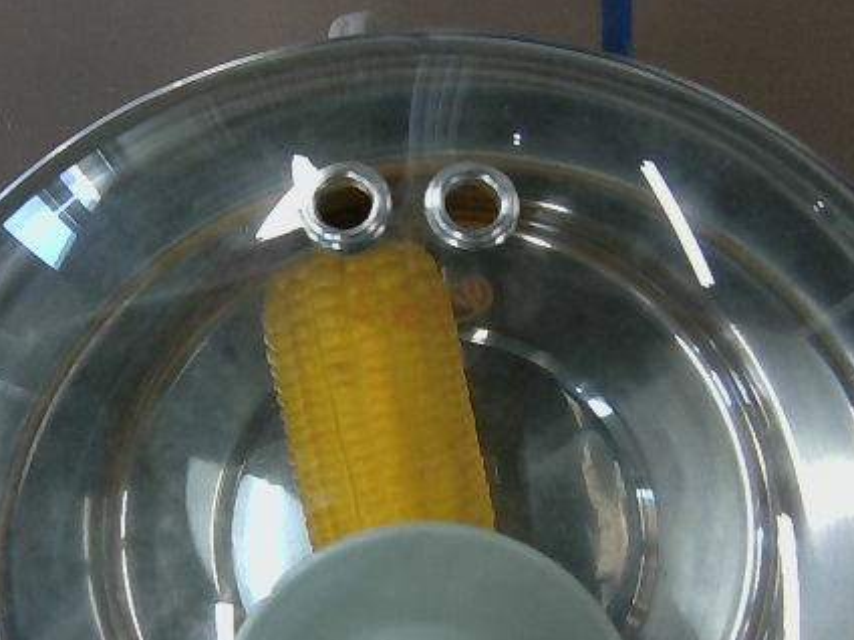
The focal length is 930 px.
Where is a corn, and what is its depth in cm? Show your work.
Position in the image: (361, 337)
Opposite edges: (283, 414), (463, 378)
Apparent size = √((463 − 283)² + (414 − 378)²) = 184 px
Actual size ≈ 4.7 cm
Depth = focal length × actual size / apparent size = 930 × 4.7 / 184 = 23.8 cm
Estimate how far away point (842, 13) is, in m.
0.302
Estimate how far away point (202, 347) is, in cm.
22.8
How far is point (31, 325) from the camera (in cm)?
19.2
